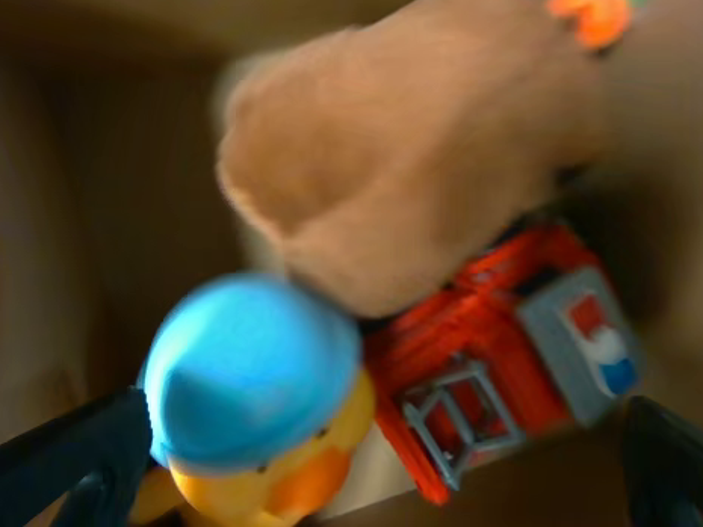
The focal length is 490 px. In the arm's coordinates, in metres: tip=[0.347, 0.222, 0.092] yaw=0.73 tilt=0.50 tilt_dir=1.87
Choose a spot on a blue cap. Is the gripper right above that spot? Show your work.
Blue cap: at (253, 391)
Where the gripper would land: (350, 393)
Gap right in the picture ≈ -0.024 m
Gap up in the picture ≈ 0.003 m
Picture right, in the arm's axes = (cos(yaw), sin(yaw)) = (cos(0.73), sin(0.73)) = (0.745, 0.667)
Picture up, in the arm's axes = (-sin(yaw), cos(yaw)) = (-0.667, 0.745)
Move = gap right · picture right + gap up · picture up = -0.024 · (0.745, 0.667) + 0.003 · (-0.667, 0.745) = (-0.020, -0.014) m
Target = tip + move = (0.347, 0.222) + (-0.020, -0.014) = (0.327, 0.208) m
Distance to move = √((-0.020)² + (-0.014)²) = 0.024 m
Lined up (within 0.02 m)? 0.024 ≥ 0.02, so no
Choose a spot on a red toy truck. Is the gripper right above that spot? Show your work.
Red toy truck: at (504, 367)
Where the gripper would land: (350, 393)
Gap right in the picture ≈ 0.041 m
Gap up in the picture ≈ 0.005 m
Picture right, in the arm's axes = (cos(yaw), sin(yaw)) = (cos(0.73), sin(0.73)) = (0.745, 0.667)
Picture up, in the arm's axes = (-sin(yaw), cos(yaw)) = (-0.667, 0.745)
Move = gap right · picture right + gap up · picture up = 0.041 · (0.745, 0.667) + 0.005 · (-0.667, 0.745) = (0.027, 0.031) m
Target = tip + move = (0.347, 0.222) + (0.027, 0.031) = (0.374, 0.253) m
Distance to move = √(0.027² + 0.031²) = 0.041 m
Lined up (within 0.02 m)? 0.041 ≥ 0.02, so no
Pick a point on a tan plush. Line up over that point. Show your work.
Tan plush: at (411, 163)
Where the gripper would land: (350, 393)
Gap right in the picture ≈ 0.010 m
Gap up in the picture ≈ 0.055 m
Picture right, in the arm's axes = (cos(yaw), sin(yaw)) = (cos(0.73), sin(0.73)) = (0.745, 0.667)
Picture up, in the arm's axes = (-sin(yaw), cos(yaw)) = (-0.667, 0.745)
Move = gap right · picture right + gap up · picture up = 0.010 · (0.745, 0.667) + 0.055 · (-0.667, 0.745) = (-0.029, 0.048) m
Target = tip + move = (0.347, 0.222) + (-0.029, 0.048) = (0.318, 0.270) m
Distance to move = √((-0.029)² + 0.048²) = 0.056 m
Lined up before the move (within 0.02 m)? 0.056 ≥ 0.02, so no
